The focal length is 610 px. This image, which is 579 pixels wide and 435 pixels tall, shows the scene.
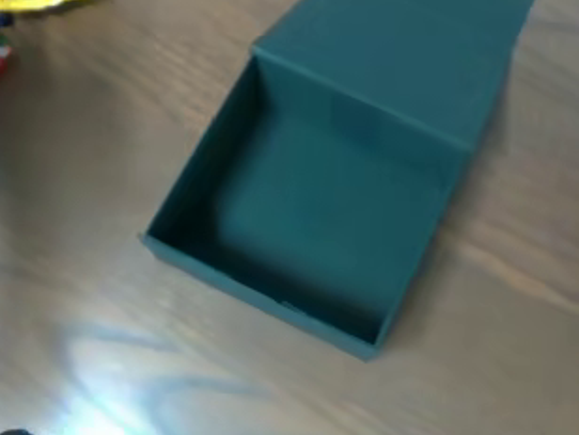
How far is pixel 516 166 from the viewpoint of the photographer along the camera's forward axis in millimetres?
564

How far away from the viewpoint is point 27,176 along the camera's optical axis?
0.570 meters

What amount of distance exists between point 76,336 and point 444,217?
1.108ft

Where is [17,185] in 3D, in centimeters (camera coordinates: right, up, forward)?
(-24.4, 2.8, 56.7)

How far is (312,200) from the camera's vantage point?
1.818 feet

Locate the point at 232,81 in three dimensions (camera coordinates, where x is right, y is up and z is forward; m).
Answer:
(-0.053, 0.129, 0.597)

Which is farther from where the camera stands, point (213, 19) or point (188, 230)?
point (213, 19)

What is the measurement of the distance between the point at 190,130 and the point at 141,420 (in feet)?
0.859

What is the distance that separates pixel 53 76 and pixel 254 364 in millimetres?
336

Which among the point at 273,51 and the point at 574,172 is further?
the point at 574,172

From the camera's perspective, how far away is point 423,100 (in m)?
0.511

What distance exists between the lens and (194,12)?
624 mm

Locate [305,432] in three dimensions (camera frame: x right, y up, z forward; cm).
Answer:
(1.4, -17.6, 49.2)

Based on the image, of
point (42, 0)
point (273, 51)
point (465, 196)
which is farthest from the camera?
point (42, 0)

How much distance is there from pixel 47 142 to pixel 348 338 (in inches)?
13.29

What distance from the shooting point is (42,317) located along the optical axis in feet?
1.731

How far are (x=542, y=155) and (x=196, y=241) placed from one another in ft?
1.089

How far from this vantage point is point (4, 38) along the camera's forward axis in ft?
2.026

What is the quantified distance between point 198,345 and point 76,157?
0.209 meters

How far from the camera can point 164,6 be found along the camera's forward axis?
626 millimetres

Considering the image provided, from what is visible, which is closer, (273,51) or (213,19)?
(273,51)

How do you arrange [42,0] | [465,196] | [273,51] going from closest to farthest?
1. [273,51]
2. [465,196]
3. [42,0]

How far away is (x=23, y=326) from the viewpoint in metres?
0.525
